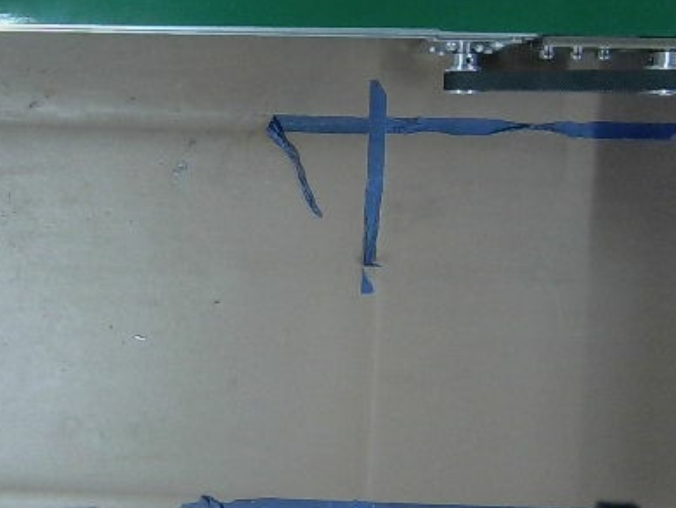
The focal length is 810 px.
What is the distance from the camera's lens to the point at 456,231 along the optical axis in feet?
1.62

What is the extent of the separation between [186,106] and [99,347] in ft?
0.52

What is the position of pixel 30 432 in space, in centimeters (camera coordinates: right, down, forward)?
(-19.4, 11.3, 50.0)

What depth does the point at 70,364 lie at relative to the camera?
0.49 metres

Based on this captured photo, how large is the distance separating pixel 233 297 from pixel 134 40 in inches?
6.50

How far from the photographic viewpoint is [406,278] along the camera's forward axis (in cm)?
49.6

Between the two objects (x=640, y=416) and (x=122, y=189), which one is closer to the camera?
(x=122, y=189)

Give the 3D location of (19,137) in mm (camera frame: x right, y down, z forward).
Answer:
(-192, -70, 474)

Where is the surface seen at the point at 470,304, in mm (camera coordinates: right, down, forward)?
(80, 31, 500)

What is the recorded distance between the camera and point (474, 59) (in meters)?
0.43

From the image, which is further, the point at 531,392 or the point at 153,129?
the point at 531,392

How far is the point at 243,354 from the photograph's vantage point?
1.635 ft

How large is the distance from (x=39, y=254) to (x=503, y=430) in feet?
1.01

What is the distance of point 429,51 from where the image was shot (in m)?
0.47

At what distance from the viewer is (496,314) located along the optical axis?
1.644 ft

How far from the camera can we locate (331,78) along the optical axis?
477 millimetres

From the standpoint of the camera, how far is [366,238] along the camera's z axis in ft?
1.61

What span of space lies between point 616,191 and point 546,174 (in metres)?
0.04

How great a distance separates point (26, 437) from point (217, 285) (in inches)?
6.16

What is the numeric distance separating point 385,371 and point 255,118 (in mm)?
174
